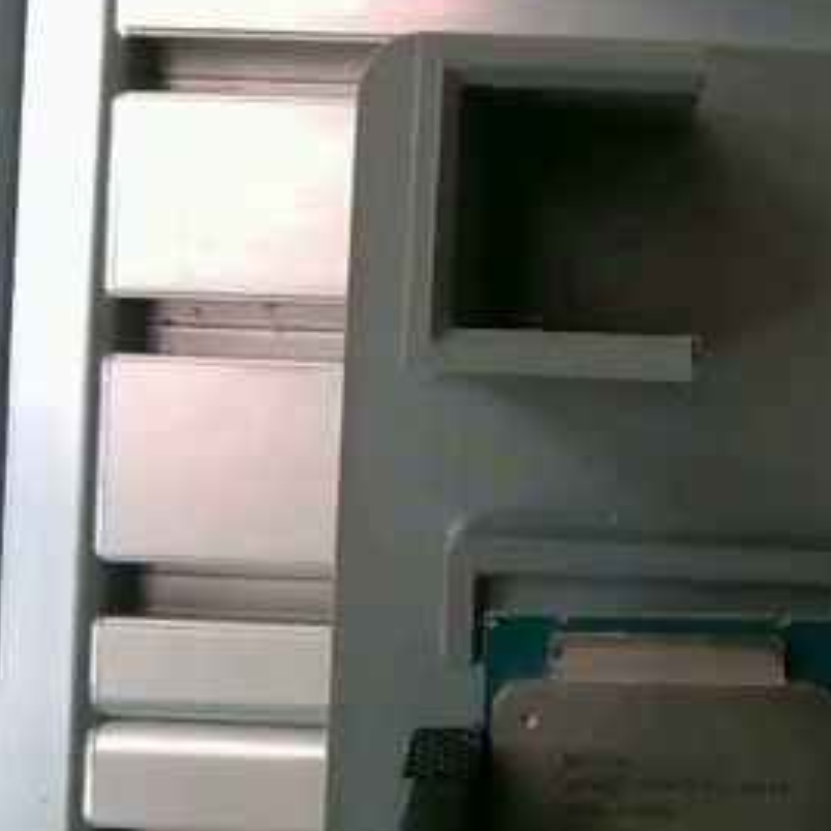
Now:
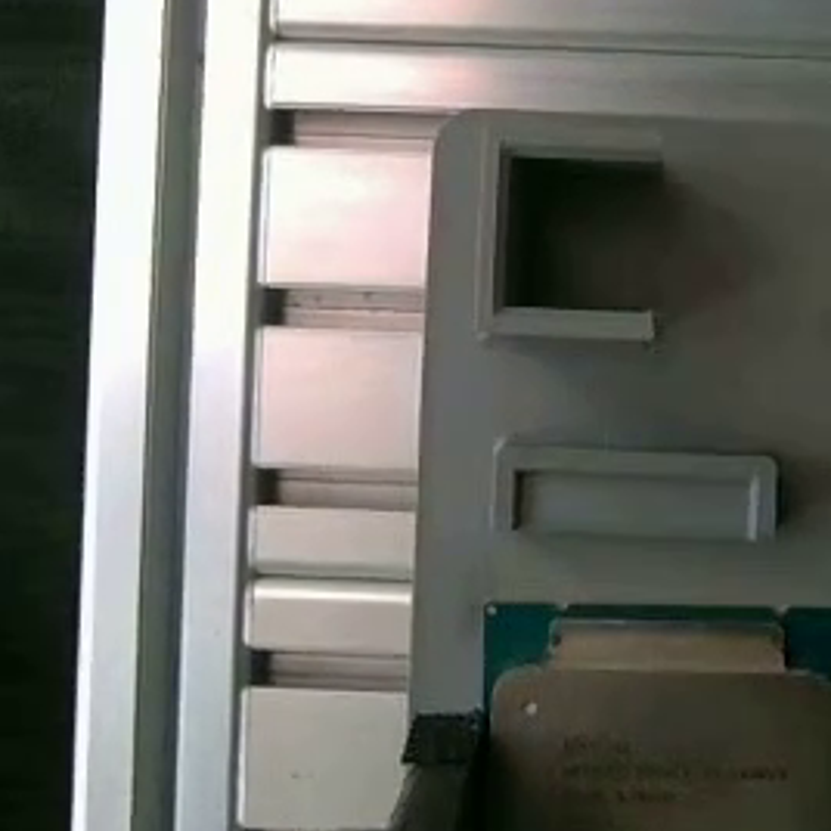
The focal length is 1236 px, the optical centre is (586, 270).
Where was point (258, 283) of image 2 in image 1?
[106, 291]
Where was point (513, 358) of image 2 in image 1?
[475, 404]
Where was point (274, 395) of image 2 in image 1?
[128, 456]
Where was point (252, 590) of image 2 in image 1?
[95, 740]
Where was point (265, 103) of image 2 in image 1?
[116, 29]
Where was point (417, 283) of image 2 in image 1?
[336, 290]
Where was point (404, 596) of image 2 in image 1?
[314, 748]
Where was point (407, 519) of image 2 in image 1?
[320, 640]
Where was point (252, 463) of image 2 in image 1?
[96, 555]
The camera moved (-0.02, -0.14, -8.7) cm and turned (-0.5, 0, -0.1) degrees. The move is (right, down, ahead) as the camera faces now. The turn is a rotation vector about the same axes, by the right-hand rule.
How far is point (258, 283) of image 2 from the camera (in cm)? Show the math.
Same point in image 1: (106, 291)
Lens distortion: small
Corrected for the turn = (106, 291) rotated by (0.5, 0, 0.1) degrees = (106, 279)
Shift in x = 106 − 258 = -152 px
Pixels from centre = 106 − 586 = -480 px
Depth = (focal length × move right − pixels from centre × move ahead) ÷ shift = (1236 × (-0.02) − (-480) × (-8.7)) ÷ (-152) = (-24.72 − 4176) ÷ (-152) = -4200.72 ÷ (-152) = 27.6 cm
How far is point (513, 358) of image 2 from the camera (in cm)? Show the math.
Same point in image 1: (475, 404)
Lens distortion: small
Corrected for the turn = (475, 404) rotated by (0.5, 0, 0.1) degrees = (475, 393)
Shift in x = 475 − 513 = -38 px
Pixels from centre = 475 − 586 = -111 px
Depth = (focal length × move right − pixels from centre × move ahead) ÷ shift = (1236 × (-0.02) − (-111) × (-8.7)) ÷ (-38) = (-24.72 − 965.7) ÷ (-38) = -990.42 ÷ (-38) = 26.1 cm
